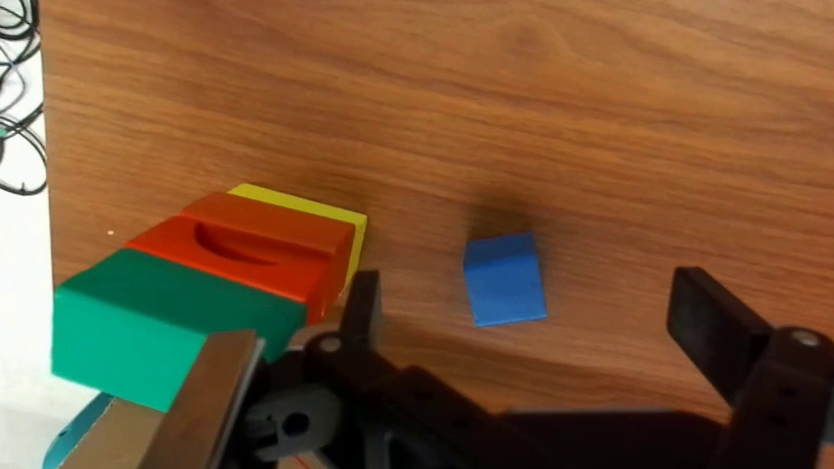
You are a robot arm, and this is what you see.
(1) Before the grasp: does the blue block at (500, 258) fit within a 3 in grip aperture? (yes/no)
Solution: Yes
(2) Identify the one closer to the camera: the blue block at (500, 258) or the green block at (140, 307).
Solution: The green block
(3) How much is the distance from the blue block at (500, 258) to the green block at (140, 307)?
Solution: About 5.1 in
